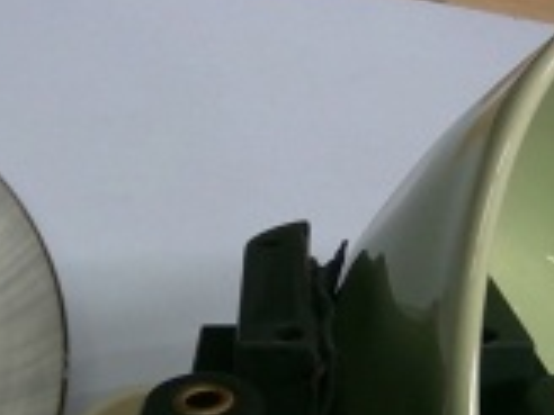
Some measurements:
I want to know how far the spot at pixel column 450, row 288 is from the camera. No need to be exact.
76 mm.
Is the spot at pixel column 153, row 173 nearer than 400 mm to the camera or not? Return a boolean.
True
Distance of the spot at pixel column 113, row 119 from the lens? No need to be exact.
298 mm.
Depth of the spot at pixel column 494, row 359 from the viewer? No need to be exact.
80 mm.
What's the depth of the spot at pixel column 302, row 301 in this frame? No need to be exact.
90 mm.
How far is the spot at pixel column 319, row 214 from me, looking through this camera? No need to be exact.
317 mm.
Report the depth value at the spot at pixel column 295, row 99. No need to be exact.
359 mm.
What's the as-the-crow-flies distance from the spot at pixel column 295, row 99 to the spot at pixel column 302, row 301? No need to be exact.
277 mm.
